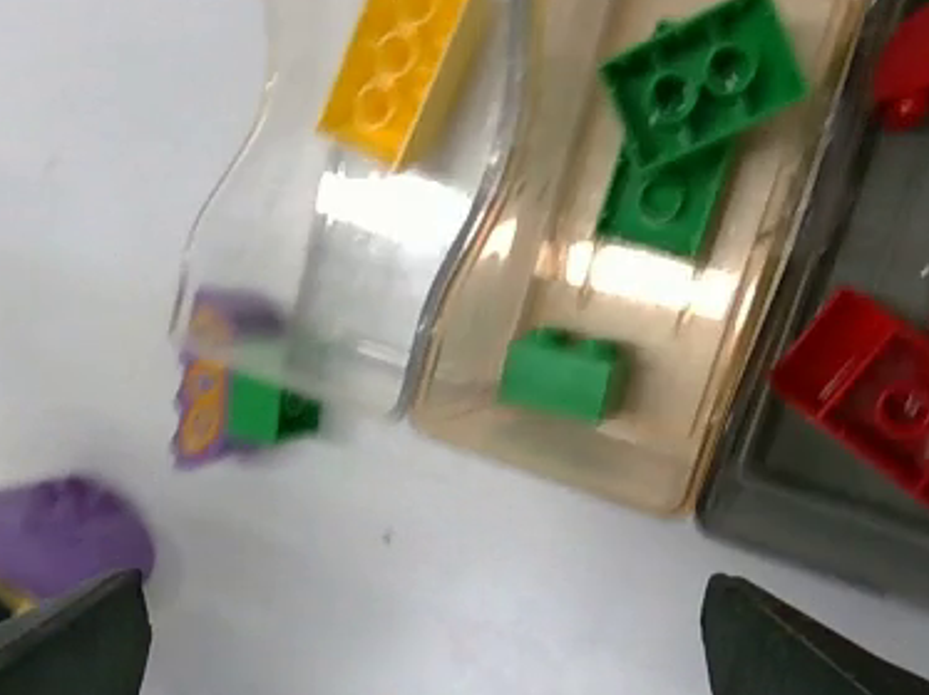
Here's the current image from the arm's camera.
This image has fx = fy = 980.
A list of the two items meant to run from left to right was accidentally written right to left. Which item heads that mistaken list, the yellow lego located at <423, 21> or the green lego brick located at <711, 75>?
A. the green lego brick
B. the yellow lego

A

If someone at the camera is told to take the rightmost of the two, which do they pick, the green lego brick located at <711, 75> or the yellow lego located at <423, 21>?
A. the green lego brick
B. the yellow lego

A

